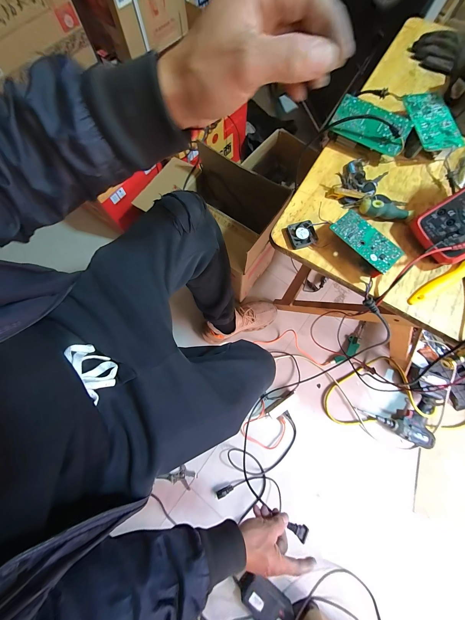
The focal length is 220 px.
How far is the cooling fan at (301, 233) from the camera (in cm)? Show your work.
Endpoints: (288, 239), (315, 230)
True span ≈ 4.4 cm
Span in the image = sqrt((315 - 288)^2 + (239 - 230)^2) = 28 px
Distance = focal length * true span / span in the image = 220 * 4.4 / 28 = 34.6 cm
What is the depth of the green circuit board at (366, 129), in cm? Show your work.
Endpoints: (336, 110), (405, 141)
True span ≈ 12.8 cm
Span in the image = sqrt((405 - 336)^2 + (141 - 110)^2) = 76 px
Distance = focal length * true span / span in the image = 220 * 12.8 / 76 = 37.1 cm
